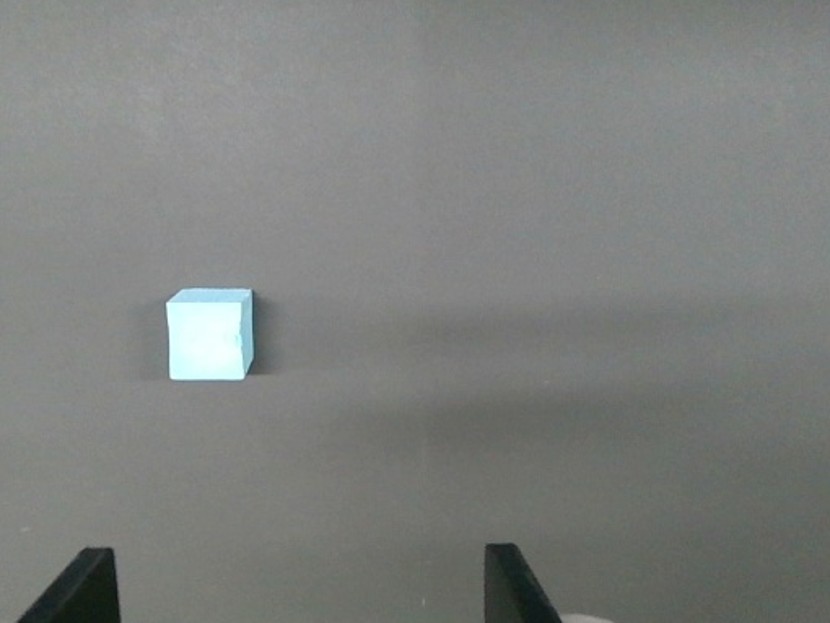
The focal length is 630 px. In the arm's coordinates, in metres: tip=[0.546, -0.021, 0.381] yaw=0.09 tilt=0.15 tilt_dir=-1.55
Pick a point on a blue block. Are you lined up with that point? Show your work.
Blue block: pixel (210, 321)
Going straight down, the gripper lands at: (335, 313)
Offset right in the image ≈ -0.094 m
Offset up in the image ≈ 0.007 m
Image right, in the arm's axes = (cos(yaw), sin(yaw)) = (cos(0.09), sin(0.09)) = (0.996, 0.090)
Image up, in the arm's axes = (-sin(yaw), cos(yaw)) = (-0.090, 0.996)
Move = offset right · image right + offset up · image up = -0.094 · (0.996, 0.090) + 0.007 · (-0.090, 0.996) = (-0.094, -0.001) m
New position = tip + move = (0.546, -0.021) + (-0.094, -0.001) = (0.452, -0.022) m
Length of the move = √((-0.094)² + (-0.001)²) = 0.094 m
Lined up (within 0.02 m)? 0.094 ≥ 0.02, so no
